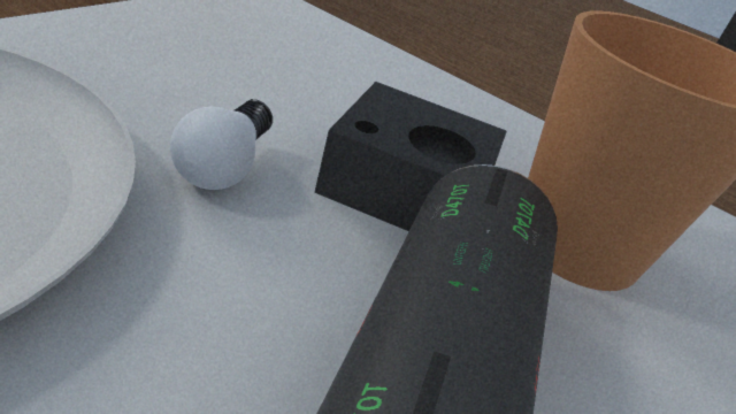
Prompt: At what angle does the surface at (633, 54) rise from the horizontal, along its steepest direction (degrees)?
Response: Approx. 82°.

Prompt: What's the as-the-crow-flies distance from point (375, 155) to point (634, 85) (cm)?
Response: Approx. 10 cm.

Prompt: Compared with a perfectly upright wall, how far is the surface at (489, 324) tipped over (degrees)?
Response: Approx. 78°.

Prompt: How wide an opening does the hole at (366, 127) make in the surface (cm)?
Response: Approx. 1 cm.

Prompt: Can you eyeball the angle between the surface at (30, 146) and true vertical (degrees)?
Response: Approx. 90°.

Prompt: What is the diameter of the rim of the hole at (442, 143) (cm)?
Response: Approx. 3 cm.

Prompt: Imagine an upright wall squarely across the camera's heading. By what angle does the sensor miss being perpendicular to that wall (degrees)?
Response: Approx. 55°.

